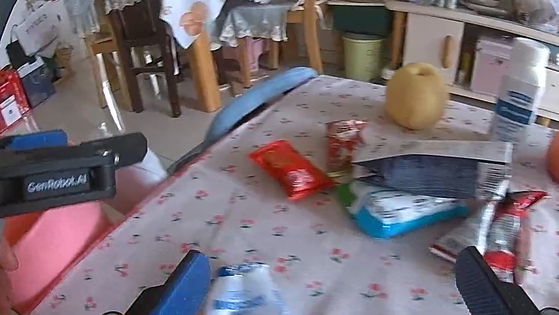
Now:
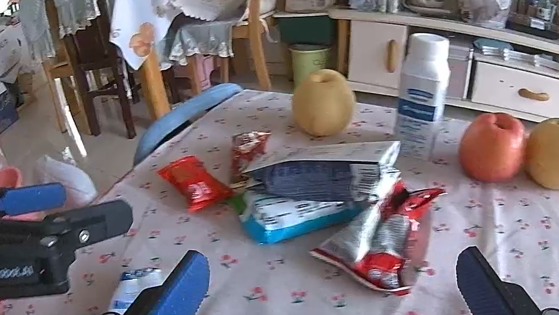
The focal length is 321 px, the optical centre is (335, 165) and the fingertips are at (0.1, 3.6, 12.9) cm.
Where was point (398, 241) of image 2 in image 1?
[509, 240]
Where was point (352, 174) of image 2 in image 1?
[478, 172]
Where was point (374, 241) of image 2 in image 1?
[489, 239]
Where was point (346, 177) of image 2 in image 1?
[471, 175]
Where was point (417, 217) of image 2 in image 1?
[520, 217]
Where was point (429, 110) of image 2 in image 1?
[526, 113]
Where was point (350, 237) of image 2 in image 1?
[470, 235]
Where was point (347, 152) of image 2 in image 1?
[469, 150]
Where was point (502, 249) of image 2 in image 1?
out of view
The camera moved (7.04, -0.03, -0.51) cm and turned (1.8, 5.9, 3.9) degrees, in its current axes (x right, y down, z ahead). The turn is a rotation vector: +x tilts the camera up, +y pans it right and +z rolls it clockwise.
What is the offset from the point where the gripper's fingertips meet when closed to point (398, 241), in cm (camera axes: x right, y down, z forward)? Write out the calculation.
In image 1: (509, 240)
Lens distortion: too large to triangulate
Depth by eye: about 23.7 cm
Right of the camera: about 4.8 cm
Down from the camera: about 5.8 cm
Offset = (right, down, depth) - fingertips = (4.8, 5.8, 23.7) - (0.1, 3.6, 12.9) = (4.7, 2.2, 10.8) cm
Would the fingertips close on that exact spot? no
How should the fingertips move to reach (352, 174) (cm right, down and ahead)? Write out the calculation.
In image 1: (478, 172)
Lens distortion: too large to triangulate
Depth by eye: about 23.5 cm
Right of the camera = (x - centre x) * depth / focal length = (352 - 335) * 23.5 / 321 = 1.2 cm
Down from the camera = (y - centre y) * depth / focal length = (174 - 165) * 23.5 / 321 = 0.7 cm
Offset = (right, down, depth) - fingertips = (1.2, 0.7, 23.5) - (0.1, 3.6, 12.9) = (1.1, -2.9, 10.6) cm
Would the fingertips close on that exact spot? no
